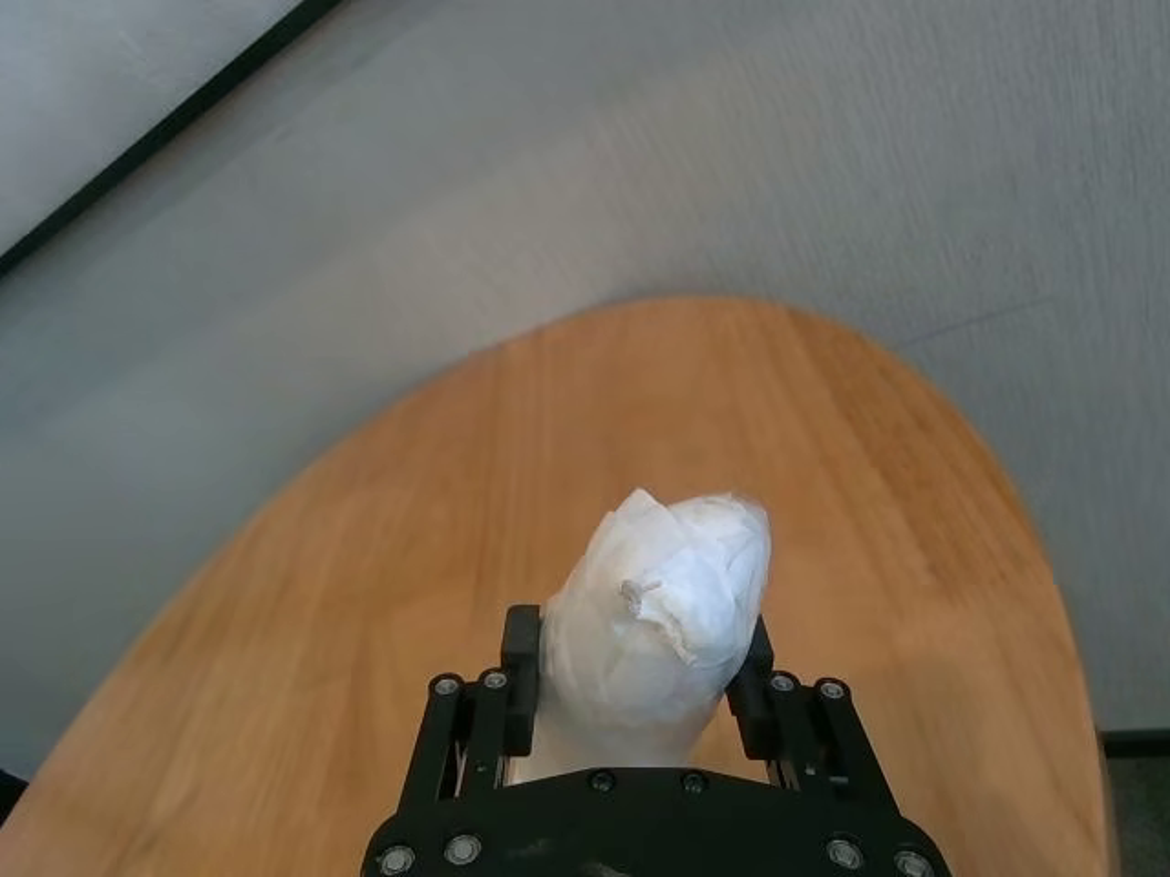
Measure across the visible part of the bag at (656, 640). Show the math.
Physical size: about 4.1 cm
Endpoints: (544, 623), (746, 655)
Apparent size = sqrt((746 - 544)^2 + (655 - 623)^2) = 205 px
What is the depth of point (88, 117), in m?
0.474
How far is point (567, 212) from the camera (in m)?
0.480
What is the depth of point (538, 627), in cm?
15.4
